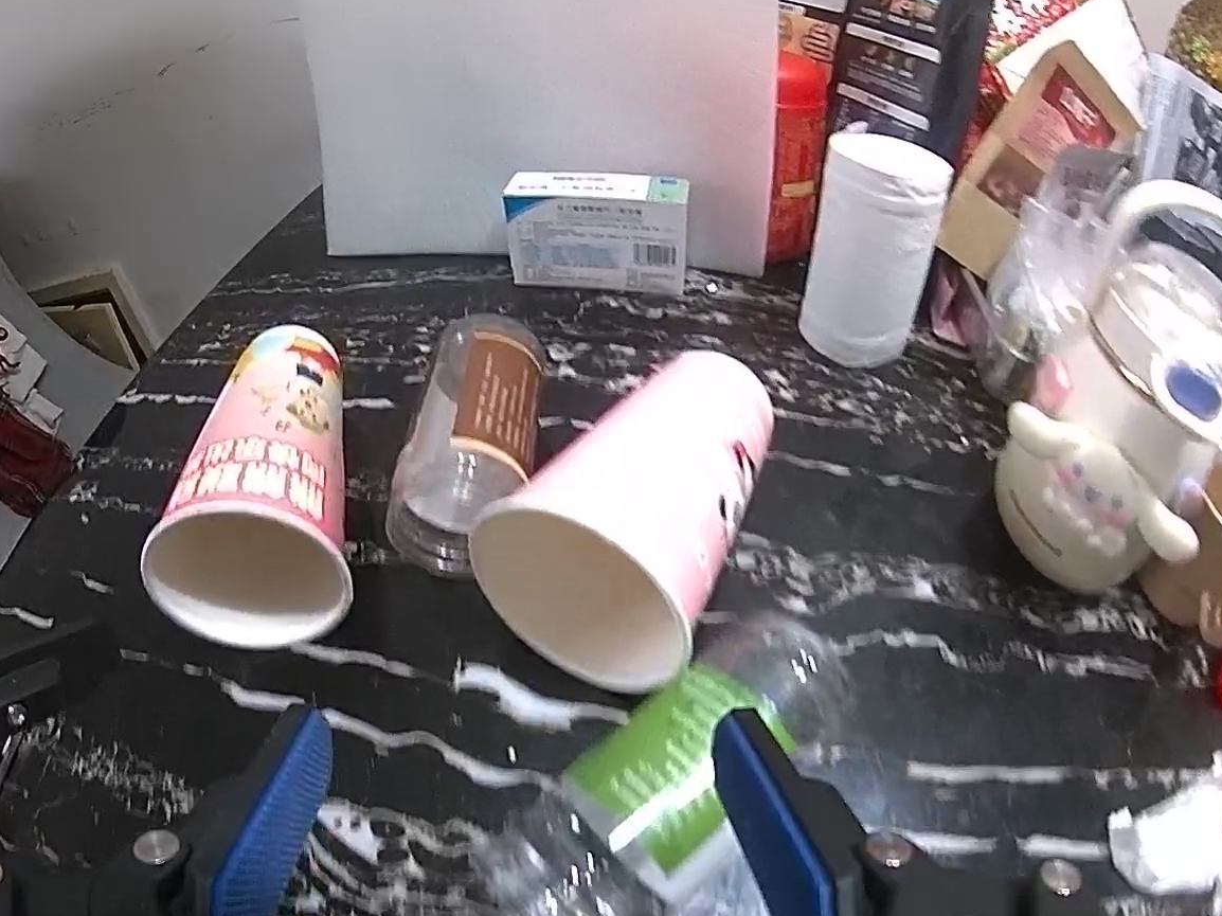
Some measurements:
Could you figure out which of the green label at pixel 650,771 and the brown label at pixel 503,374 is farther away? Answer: brown label
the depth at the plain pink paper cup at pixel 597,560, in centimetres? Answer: 20.7
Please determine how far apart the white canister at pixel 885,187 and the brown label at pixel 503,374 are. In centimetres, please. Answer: 22.6
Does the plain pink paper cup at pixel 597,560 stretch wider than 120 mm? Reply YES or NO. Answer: NO
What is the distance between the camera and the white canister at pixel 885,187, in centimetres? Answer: 26.2
